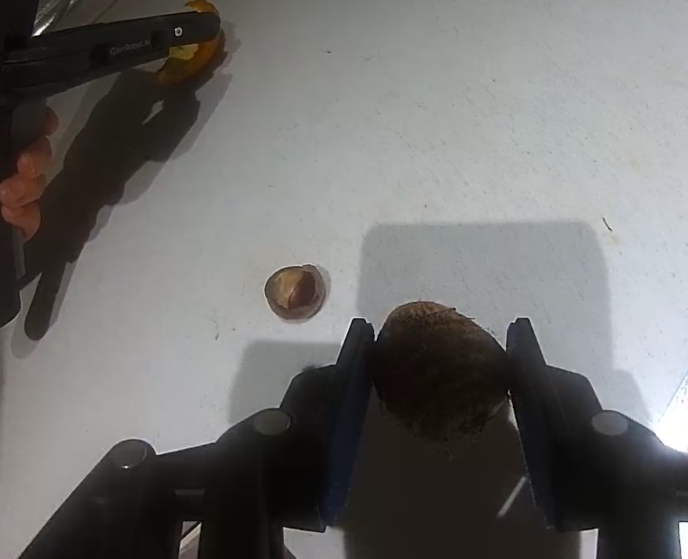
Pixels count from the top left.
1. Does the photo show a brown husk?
Yep
